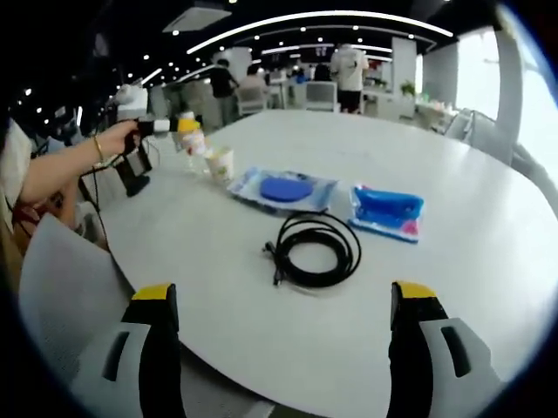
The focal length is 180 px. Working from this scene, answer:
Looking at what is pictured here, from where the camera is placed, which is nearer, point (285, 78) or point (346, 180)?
point (346, 180)

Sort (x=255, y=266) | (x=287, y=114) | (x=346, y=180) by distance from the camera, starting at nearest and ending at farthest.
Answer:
(x=255, y=266)
(x=346, y=180)
(x=287, y=114)

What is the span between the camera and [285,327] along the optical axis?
0.174 meters

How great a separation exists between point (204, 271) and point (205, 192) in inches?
8.62

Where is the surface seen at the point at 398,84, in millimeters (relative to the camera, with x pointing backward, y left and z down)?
(-3690, -3323, -3486)

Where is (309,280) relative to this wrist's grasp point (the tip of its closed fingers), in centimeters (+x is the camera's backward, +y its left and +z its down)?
(-8.2, -2.1, 3.6)

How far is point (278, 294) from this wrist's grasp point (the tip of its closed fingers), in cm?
9.9

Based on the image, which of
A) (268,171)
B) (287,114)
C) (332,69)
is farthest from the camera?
(332,69)

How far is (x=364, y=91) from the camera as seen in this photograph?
93.05 inches

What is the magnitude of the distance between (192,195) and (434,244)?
509 mm

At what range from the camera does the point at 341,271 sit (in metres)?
0.215

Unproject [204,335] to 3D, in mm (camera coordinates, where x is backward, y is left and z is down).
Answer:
(-165, 93, 155)

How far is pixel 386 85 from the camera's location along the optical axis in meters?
3.900

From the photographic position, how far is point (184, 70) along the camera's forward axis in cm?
340.1

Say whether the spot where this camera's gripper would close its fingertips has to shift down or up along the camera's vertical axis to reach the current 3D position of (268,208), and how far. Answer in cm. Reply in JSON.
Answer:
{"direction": "up", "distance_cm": 5.0}

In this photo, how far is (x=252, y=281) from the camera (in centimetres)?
22.5

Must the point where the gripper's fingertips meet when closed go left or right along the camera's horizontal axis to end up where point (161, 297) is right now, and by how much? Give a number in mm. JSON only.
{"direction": "left", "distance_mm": 79}

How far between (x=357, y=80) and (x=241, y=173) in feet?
8.407

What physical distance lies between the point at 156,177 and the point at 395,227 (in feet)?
2.211

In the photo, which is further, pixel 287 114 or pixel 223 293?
pixel 287 114

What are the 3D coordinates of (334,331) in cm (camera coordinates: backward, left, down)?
(-16.4, -5.7, 14.0)

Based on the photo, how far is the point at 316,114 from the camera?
948 millimetres

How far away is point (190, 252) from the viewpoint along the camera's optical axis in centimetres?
26.8

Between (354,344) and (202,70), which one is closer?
(354,344)

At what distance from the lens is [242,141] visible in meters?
0.657

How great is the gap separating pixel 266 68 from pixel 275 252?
3889 millimetres

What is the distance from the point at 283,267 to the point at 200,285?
0.391 feet
